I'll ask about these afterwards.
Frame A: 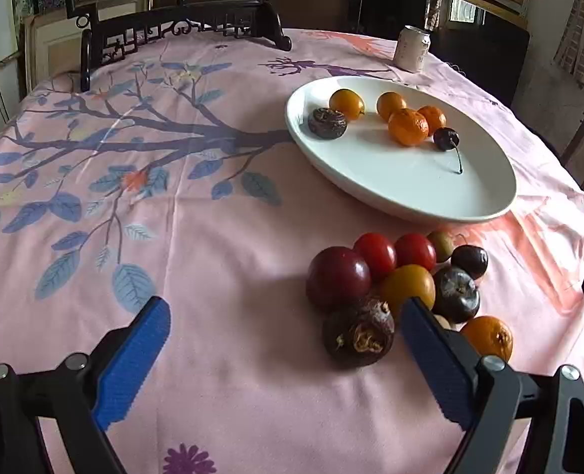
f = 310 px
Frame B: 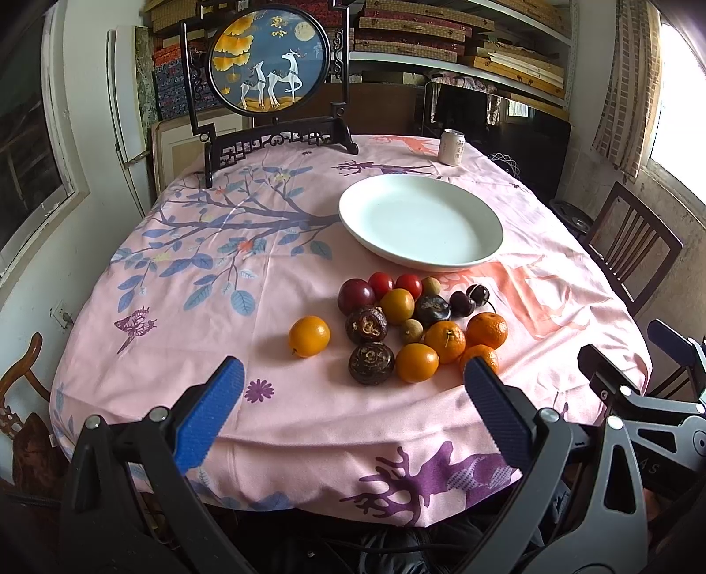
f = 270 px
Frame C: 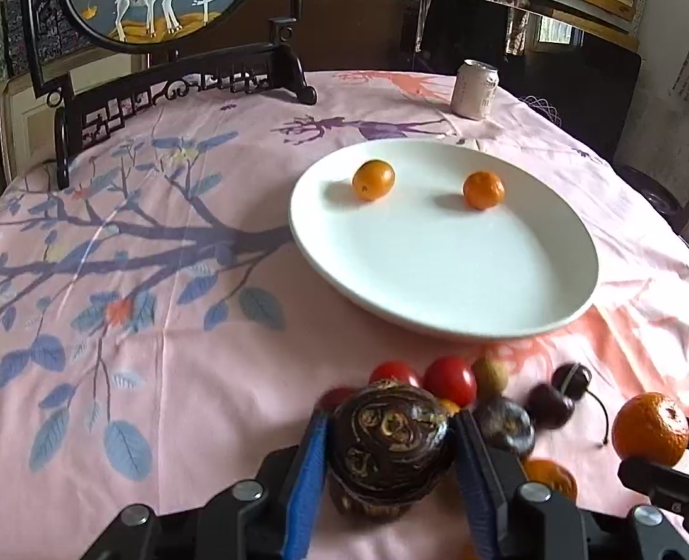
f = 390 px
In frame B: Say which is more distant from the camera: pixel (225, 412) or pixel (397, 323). pixel (397, 323)
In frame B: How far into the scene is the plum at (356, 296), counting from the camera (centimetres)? 27.0 cm
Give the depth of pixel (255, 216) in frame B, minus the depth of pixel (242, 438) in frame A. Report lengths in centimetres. 29.5 cm
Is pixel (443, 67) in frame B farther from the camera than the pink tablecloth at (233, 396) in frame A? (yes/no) yes
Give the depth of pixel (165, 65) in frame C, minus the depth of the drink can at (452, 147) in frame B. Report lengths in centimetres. -15.3 cm
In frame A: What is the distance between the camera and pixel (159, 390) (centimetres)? 14.0 cm
